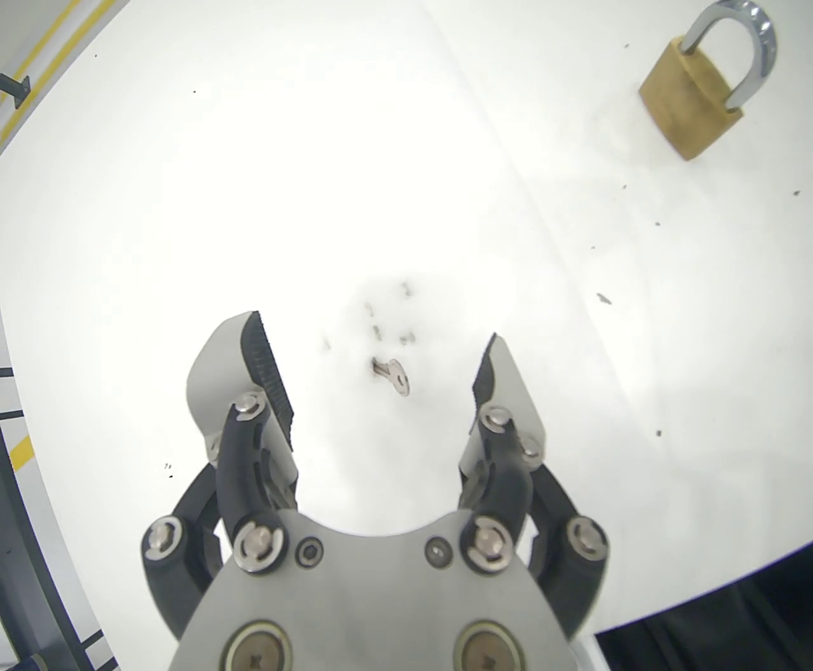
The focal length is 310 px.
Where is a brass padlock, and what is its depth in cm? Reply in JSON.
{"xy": [697, 108], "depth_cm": 11.7}
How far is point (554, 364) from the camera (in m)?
0.151
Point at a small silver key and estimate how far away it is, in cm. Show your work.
Location: (394, 377)
Endpoints: (375, 357), (409, 386)
Size in pixels = √((409 − 375)² + (386 − 357)²) = 45 px
Real size ≈ 2.5 cm
Depth = focal length × real size ÷ size in pixels = 310 × 2.5 ÷ 45 = 17.2 cm
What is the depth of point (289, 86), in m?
0.193
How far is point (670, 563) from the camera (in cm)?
13.8
